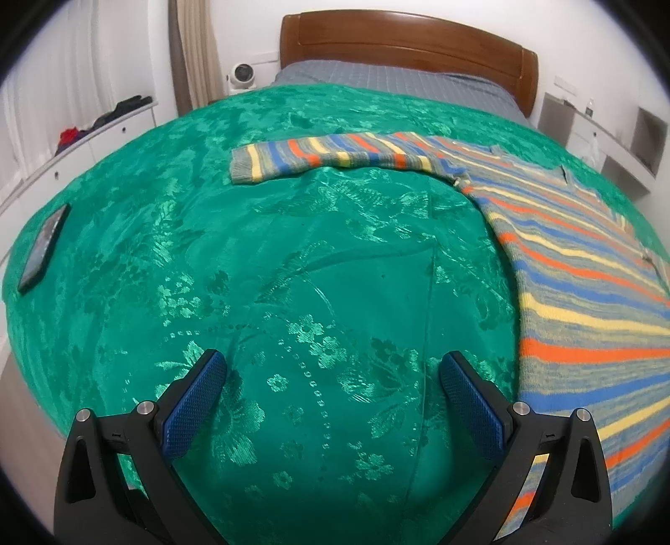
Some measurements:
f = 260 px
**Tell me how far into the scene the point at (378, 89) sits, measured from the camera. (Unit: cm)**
95.8cm

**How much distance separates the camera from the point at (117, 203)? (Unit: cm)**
19.2cm

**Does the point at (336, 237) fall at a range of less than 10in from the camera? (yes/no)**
Yes

